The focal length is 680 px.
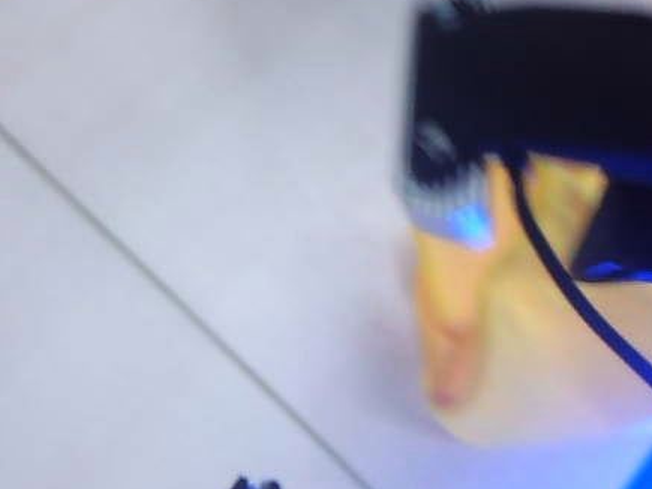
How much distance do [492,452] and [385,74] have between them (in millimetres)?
199

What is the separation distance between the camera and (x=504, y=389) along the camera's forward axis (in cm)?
28.4

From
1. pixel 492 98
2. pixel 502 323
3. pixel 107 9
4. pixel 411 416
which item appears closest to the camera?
pixel 492 98

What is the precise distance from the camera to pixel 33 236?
1.099 feet

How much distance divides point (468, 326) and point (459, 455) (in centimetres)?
6.2

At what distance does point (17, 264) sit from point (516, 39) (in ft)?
0.857

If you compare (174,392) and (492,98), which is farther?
(174,392)

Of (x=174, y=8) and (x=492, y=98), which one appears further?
(x=174, y=8)

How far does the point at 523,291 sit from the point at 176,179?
0.584ft

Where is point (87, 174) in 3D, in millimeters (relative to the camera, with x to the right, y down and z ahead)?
(-121, -36, 346)

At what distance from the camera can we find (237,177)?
347 mm

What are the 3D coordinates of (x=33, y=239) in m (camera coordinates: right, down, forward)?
(-0.143, -0.003, 0.334)

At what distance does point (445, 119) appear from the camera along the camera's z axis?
6.85 inches

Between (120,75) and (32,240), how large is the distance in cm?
10.0

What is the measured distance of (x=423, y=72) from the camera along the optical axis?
178mm

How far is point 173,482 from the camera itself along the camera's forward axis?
30.2 centimetres

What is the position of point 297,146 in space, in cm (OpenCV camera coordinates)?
(-1.5, -5.1, 35.4)

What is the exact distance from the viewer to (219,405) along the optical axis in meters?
0.312

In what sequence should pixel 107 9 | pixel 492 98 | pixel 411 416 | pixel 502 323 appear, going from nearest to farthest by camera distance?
pixel 492 98
pixel 502 323
pixel 411 416
pixel 107 9

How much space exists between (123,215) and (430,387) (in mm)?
171

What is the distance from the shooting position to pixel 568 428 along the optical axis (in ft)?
0.942

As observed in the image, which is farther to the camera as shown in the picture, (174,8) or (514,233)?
(174,8)

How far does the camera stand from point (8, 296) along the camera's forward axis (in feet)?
1.068
